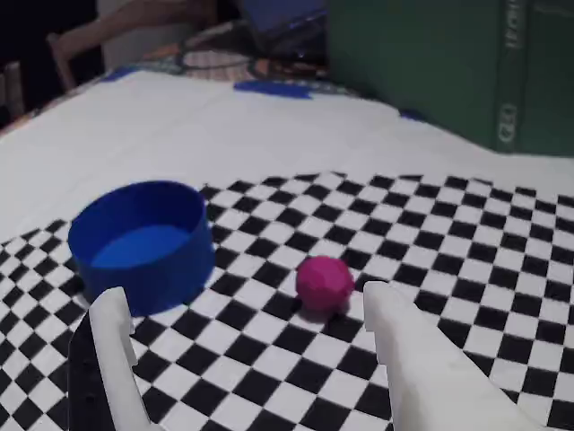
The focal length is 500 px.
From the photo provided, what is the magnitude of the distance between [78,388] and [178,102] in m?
0.556

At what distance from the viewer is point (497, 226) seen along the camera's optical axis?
35.1 centimetres

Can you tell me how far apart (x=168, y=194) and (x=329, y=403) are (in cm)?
19.7

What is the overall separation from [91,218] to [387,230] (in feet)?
0.716

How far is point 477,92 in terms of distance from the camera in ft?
1.432

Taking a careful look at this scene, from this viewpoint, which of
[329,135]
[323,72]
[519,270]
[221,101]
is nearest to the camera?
[519,270]

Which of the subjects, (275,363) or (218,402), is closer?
(218,402)

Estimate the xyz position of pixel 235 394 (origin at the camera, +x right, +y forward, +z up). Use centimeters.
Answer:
(-4.5, 23.7, -9.5)

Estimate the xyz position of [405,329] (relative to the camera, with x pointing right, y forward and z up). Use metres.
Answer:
(0.016, 0.093, -0.023)

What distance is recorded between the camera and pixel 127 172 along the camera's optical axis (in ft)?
1.442

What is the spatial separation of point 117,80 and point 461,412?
0.768 m

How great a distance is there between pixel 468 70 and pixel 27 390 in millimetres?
450

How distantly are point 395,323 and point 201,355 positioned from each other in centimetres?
19.3

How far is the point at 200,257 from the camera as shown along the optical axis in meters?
0.300

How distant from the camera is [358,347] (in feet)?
0.869

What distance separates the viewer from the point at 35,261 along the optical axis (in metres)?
0.327

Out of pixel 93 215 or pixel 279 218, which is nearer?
pixel 93 215

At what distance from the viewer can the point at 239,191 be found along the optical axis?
398 mm

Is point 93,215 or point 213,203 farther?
point 213,203

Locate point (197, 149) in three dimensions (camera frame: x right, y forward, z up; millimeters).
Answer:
(-123, 471, 61)

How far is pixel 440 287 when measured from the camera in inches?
11.88

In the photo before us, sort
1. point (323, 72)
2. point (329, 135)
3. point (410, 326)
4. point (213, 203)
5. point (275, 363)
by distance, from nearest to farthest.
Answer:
point (410, 326) < point (275, 363) < point (213, 203) < point (329, 135) < point (323, 72)

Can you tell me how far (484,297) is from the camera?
0.953ft
